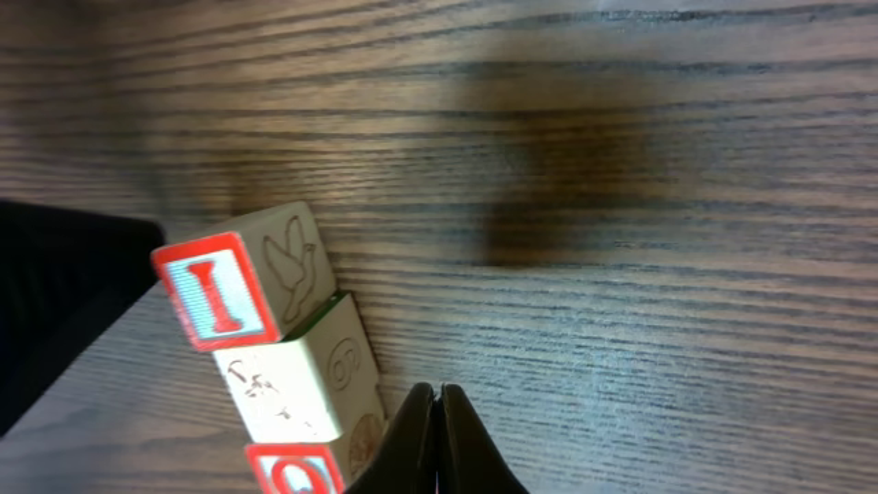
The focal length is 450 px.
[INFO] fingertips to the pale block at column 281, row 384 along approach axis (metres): 0.017
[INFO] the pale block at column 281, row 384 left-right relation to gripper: left
